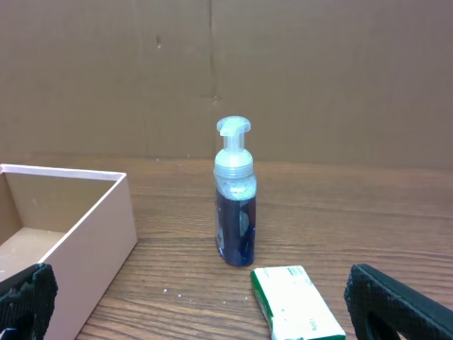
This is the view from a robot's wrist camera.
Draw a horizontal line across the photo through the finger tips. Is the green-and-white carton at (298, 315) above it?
No.

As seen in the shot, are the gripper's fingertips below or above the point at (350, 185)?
The gripper's fingertips appear below the point at (350, 185) in the shot.

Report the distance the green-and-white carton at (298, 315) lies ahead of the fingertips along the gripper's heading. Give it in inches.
Roughly 4.5 in ahead of the tips.

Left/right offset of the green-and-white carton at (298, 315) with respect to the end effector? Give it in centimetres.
About 8.7 cm right.

